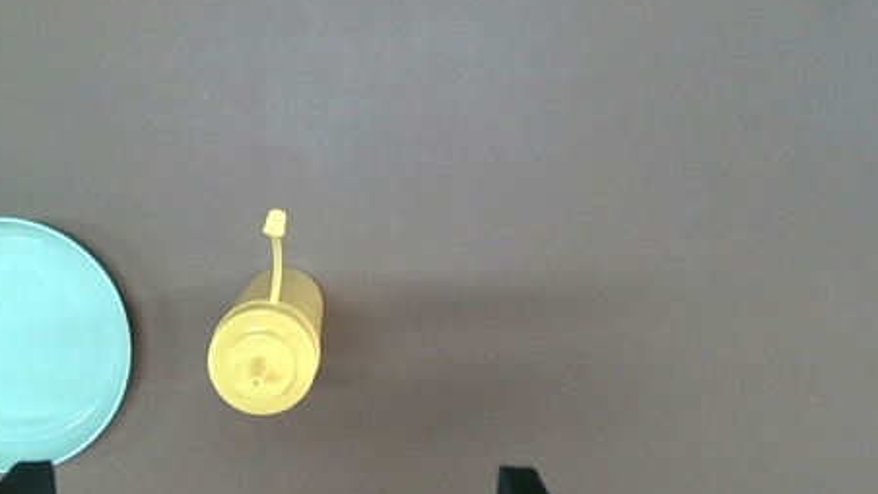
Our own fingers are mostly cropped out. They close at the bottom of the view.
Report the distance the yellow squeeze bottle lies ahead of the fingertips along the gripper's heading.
248 mm
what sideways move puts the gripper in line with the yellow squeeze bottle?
left: 24 mm
